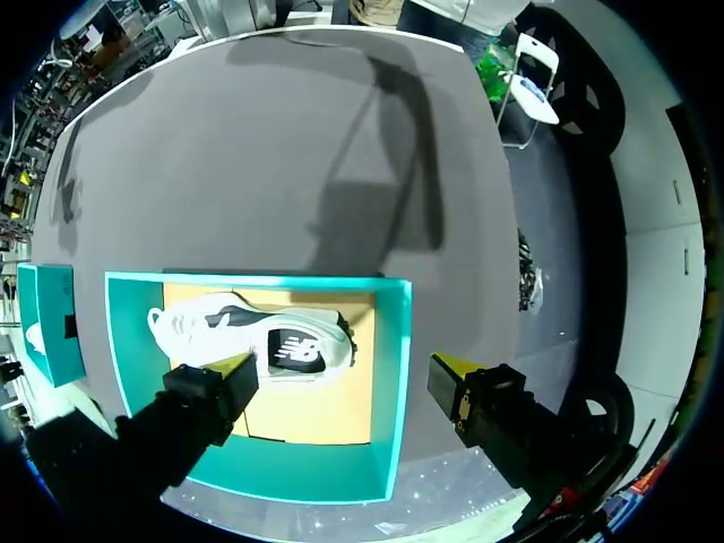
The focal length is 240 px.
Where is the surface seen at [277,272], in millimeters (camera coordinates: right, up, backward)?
(-111, -2, -338)

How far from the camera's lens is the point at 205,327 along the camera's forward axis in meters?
0.25

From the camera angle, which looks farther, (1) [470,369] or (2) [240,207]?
(2) [240,207]

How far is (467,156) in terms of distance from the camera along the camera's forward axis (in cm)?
37.5

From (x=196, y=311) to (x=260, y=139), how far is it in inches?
11.44

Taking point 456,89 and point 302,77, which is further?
point 456,89

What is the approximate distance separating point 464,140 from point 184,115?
0.57 meters

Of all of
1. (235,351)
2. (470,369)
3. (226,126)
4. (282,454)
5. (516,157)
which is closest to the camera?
(470,369)

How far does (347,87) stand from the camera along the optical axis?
1.173 ft

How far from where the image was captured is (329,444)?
1.071ft

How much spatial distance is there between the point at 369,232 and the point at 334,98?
0.26m

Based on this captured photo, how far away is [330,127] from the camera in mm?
352

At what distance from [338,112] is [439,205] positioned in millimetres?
239

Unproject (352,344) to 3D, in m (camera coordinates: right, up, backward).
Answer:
(-0.003, -0.106, -0.334)

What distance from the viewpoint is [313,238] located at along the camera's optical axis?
344 mm

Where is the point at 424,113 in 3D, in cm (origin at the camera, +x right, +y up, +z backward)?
(13.4, 29.9, -37.0)

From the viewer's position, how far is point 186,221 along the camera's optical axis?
32.4 cm

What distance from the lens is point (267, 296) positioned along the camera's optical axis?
1.081 ft

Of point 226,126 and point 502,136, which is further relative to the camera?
point 502,136

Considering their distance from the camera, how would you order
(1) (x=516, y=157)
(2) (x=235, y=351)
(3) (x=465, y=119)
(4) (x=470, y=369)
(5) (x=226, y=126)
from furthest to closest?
(1) (x=516, y=157) > (3) (x=465, y=119) > (5) (x=226, y=126) > (2) (x=235, y=351) > (4) (x=470, y=369)

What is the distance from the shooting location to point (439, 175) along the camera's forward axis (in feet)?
1.20

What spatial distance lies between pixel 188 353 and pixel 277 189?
27.2 cm

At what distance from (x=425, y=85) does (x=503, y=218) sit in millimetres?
319
